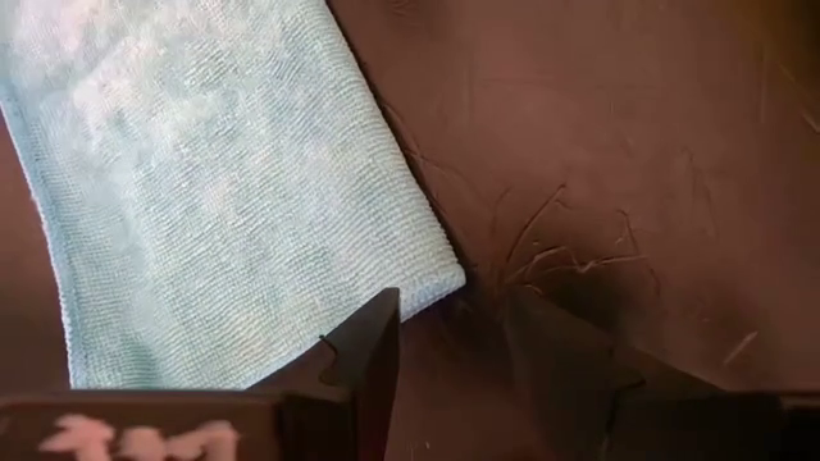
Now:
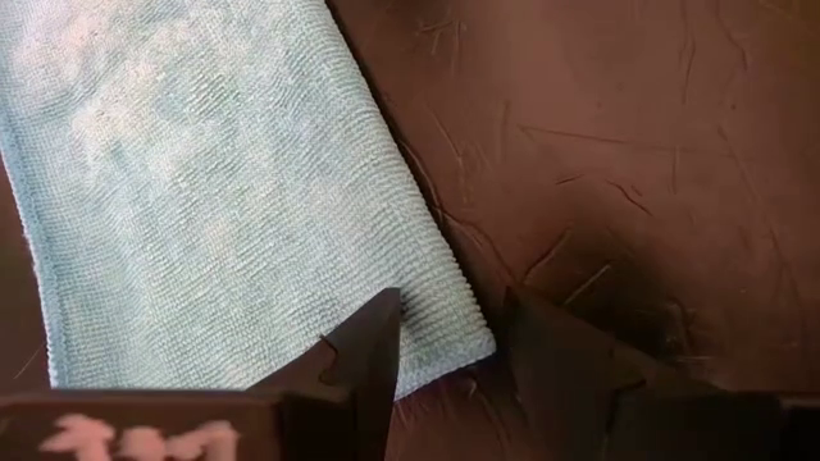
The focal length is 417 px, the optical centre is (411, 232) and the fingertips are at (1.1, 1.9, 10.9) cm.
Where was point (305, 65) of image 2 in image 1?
[300, 41]
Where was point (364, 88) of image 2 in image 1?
[352, 61]
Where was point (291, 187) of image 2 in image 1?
[287, 150]
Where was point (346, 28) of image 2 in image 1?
[334, 8]
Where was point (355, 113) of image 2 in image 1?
[345, 82]
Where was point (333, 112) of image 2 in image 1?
[325, 82]
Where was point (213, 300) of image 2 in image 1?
[215, 254]
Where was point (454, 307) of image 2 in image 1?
[430, 246]
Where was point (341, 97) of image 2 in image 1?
[332, 69]
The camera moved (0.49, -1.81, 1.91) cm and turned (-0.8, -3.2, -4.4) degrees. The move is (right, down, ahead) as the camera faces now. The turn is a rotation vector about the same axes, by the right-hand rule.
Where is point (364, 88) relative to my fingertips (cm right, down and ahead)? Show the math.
In image 1: (352, 61)
Lens distortion: small
With the camera's turn undone = (352, 61) rotated by (0.8, 3.2, 4.4) degrees = (389, 52)
Disparity in y = 52 - 88 = -36 px
Pixels from centre = 52 - 232 = -180 px
Depth = (focal length × move down - pixels from centre × move ahead) / disparity = (417 × (-1.81) - (-180) × 1.91) / (-36) = (-754.77 - (-343.8)) / (-36) = -410.97 / (-36) = 11.4 cm
Right of the camera = (x - centre x) × depth / focal length = (364 - 411) × 11.4 / 417 = -1.3 cm
Down from the camera = (y - centre y) × depth / focal length = (88 - 232) × 11.4 / 417 = -3.9 cm
Offset = (right, down, depth) - fingertips = (-1.3, -3.9, 11.4) - (1.1, 1.9, 10.9) = (-2.4, -5.8, 0.5) cm
If I closed now, would that point be between the fingertips? no
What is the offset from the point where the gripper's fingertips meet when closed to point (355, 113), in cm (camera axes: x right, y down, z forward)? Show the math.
In image 1: (345, 82)
Lens distortion: small
With the camera's turn undone = (345, 82) rotated by (0.8, 3.2, 4.4) degrees = (380, 73)
Disparity in y = 73 - 113 = -40 px
Pixels from centre = 73 - 232 = -159 px
Depth = (focal length × move down - pixels from centre × move ahead) / disparity = (417 × (-1.81) - (-159) × 1.91) / (-40) = (-754.77 - (-303.69)) / (-40) = -451.08 / (-40) = 11.3 cm
Right of the camera = (x - centre x) × depth / focal length = (355 - 411) × 11.3 / 417 = -1.5 cm
Down from the camera = (y - centre y) × depth / focal length = (113 - 232) × 11.3 / 417 = -3.2 cm
Offset = (right, down, depth) - fingertips = (-1.5, -3.2, 11.3) - (1.1, 1.9, 10.9) = (-2.6, -5.1, 0.4) cm
If I closed now, would that point be between the fingertips? no
